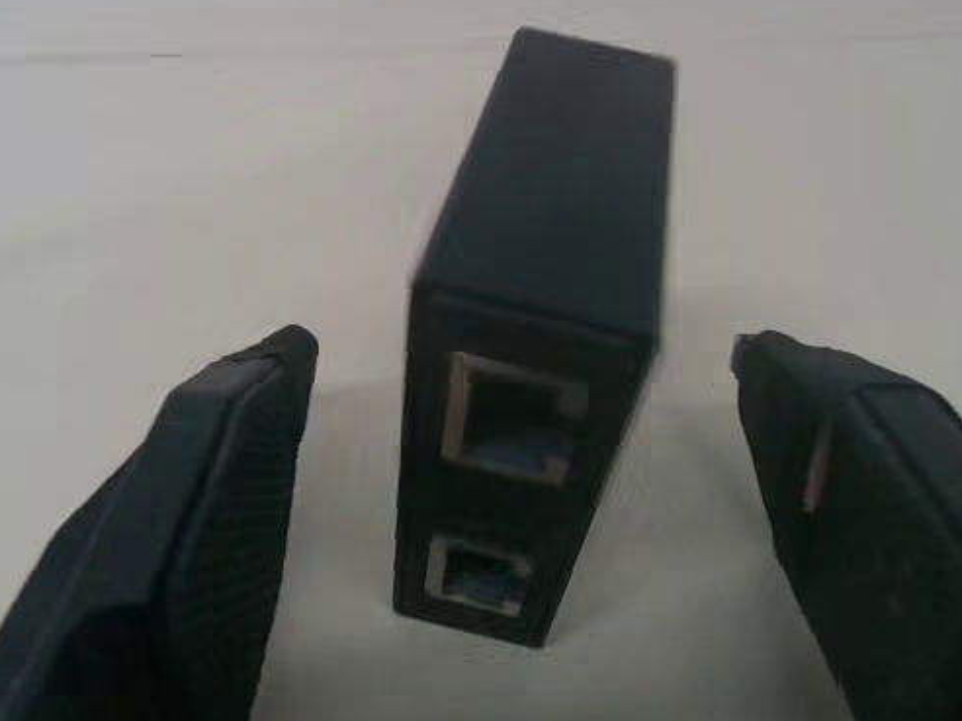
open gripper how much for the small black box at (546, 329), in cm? Somewhere near 2.1 cm.
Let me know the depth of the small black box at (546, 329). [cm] Maybe 6.4 cm.
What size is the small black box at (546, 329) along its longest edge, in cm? 7.5 cm end to end.
